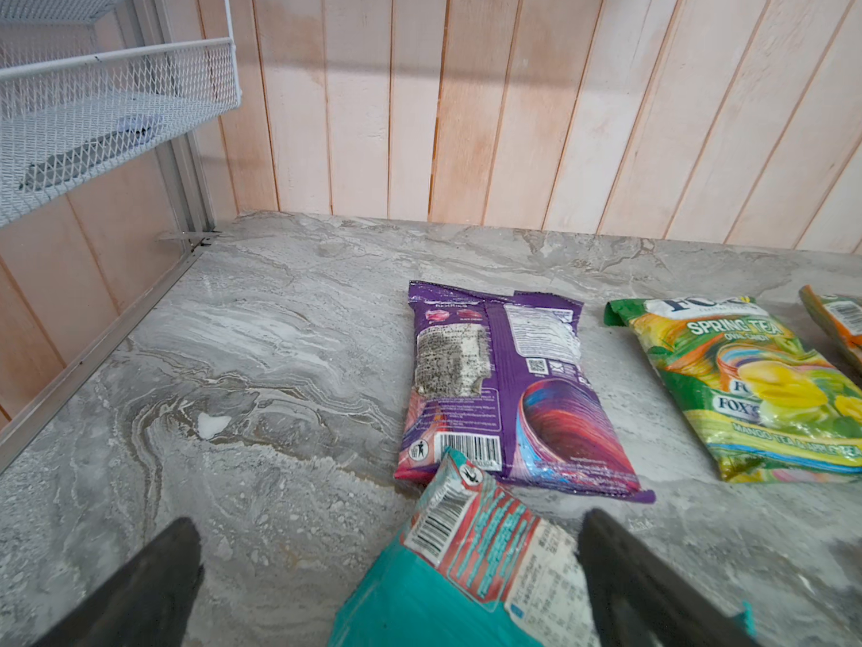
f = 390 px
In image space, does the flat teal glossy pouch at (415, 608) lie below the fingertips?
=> Yes
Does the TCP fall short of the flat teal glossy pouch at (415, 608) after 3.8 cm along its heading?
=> No
